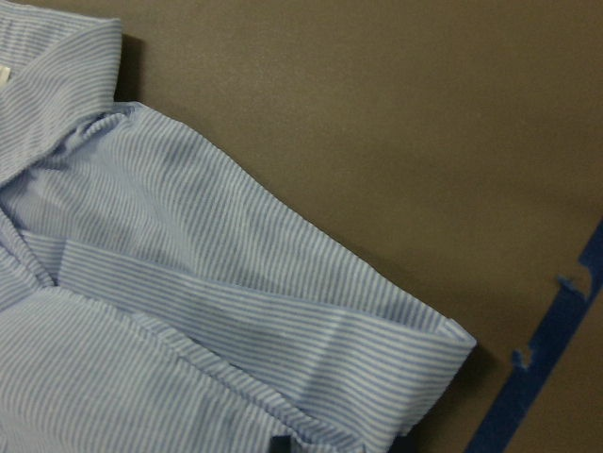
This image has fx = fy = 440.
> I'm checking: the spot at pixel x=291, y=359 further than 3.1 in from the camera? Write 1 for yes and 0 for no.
1
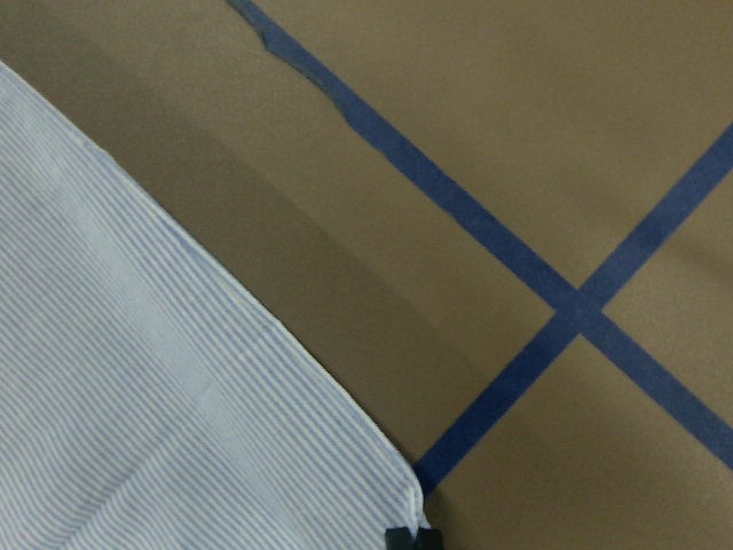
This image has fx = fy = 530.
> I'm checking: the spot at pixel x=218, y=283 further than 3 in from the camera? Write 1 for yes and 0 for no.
1
